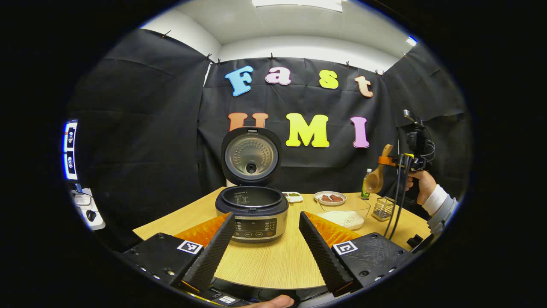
| less depth (the spot at (290, 53) vs the rice cooker @ (252, 211)) | the rice cooker @ (252, 211) |
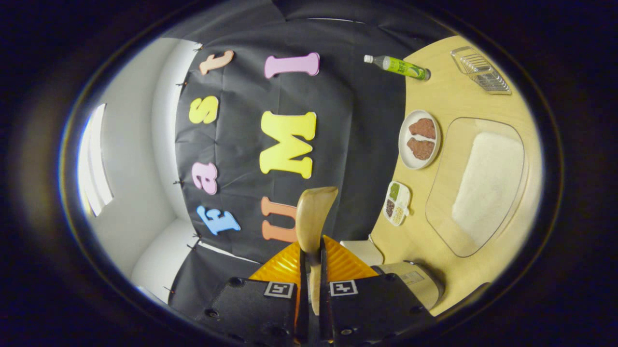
| less depth (the spot at (348, 118) vs the spot at (429, 106)) | the spot at (429, 106) |
